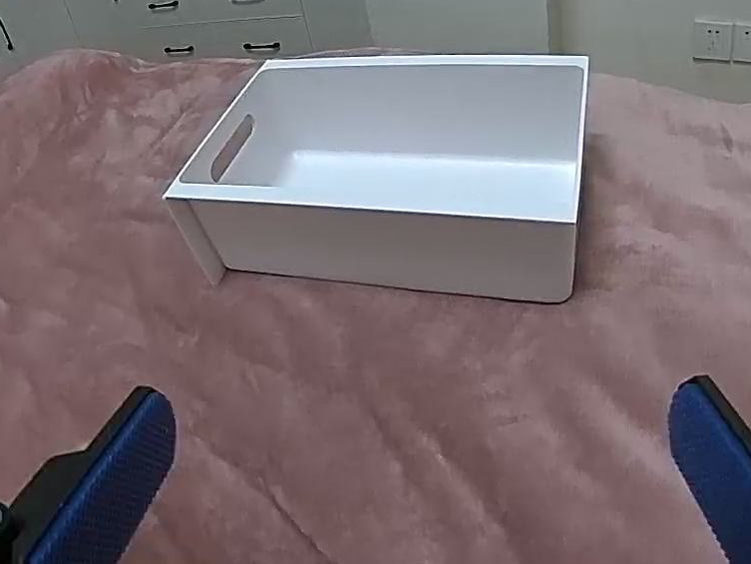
Query: How long is the white box at pixel (371,170) from one end to the other? (Unit: centimeters) Just the number.
Result: 31.9
Query: Next: the white box at pixel (371,170) or the pink blanket at pixel (426,557), which is closer to the camera?
Result: pink blanket
